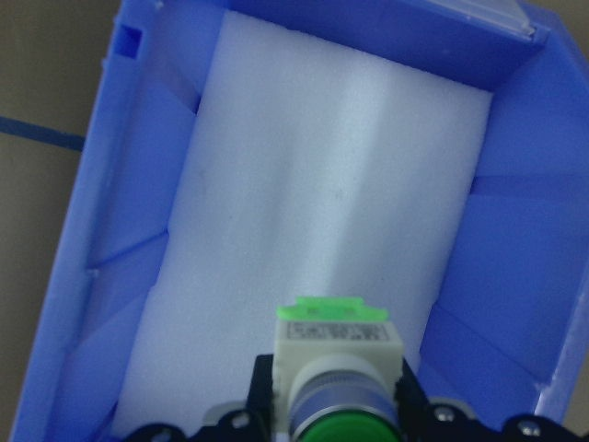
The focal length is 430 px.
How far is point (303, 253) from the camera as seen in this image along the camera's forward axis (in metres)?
0.253

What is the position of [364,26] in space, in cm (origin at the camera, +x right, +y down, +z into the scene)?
(3.5, -10.3, 22.6)

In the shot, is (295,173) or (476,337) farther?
(295,173)

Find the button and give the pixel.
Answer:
[335,367]

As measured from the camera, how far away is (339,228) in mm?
253

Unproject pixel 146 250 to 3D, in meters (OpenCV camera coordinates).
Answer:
(-0.078, 0.015, 0.220)

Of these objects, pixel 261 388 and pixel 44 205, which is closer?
pixel 261 388

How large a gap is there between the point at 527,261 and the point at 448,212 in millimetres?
67

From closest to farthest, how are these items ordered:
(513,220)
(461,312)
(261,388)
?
1. (261,388)
2. (513,220)
3. (461,312)

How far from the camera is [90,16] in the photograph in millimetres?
234

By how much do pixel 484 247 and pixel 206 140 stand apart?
6.51 inches

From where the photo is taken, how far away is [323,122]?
24.8 cm

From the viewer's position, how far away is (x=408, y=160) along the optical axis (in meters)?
0.252

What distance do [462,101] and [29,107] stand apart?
0.247 meters

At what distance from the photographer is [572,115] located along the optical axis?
0.613 ft

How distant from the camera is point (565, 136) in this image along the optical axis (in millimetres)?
189

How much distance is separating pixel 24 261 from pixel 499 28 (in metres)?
0.281

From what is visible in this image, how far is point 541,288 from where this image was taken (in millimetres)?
184
